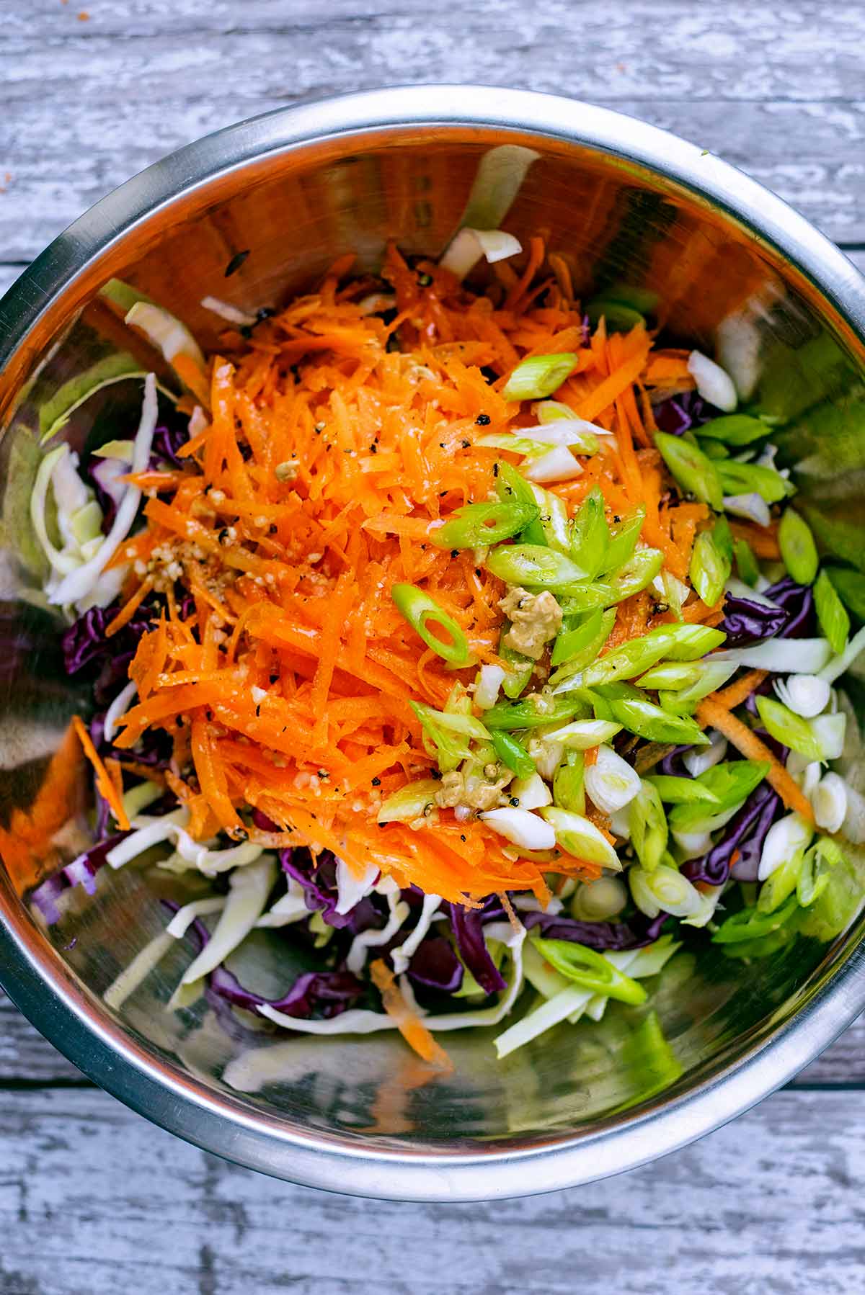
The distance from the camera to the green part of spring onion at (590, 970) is 36.7 cm.
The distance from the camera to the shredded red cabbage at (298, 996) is 37.0 cm.
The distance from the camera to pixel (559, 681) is 33.7 cm.
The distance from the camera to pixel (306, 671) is 33.8 cm.
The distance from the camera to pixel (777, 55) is 39.4 cm.
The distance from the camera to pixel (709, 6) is 39.5 cm.
